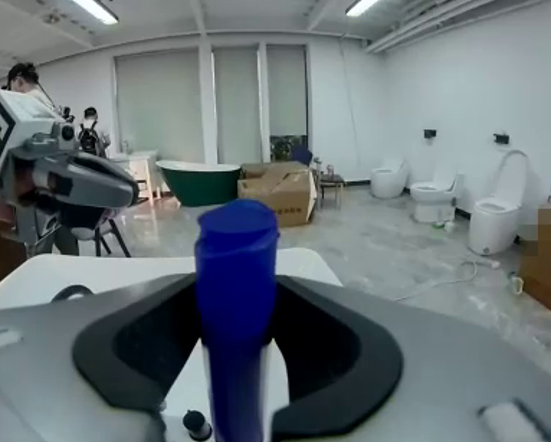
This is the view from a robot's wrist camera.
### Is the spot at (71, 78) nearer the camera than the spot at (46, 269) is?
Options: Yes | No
No

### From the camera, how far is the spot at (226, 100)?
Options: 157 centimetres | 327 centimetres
327 centimetres

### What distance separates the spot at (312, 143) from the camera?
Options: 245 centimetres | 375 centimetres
375 centimetres

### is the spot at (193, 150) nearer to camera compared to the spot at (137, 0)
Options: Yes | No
No

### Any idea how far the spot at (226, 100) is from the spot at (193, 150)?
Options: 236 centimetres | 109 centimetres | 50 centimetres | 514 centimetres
109 centimetres

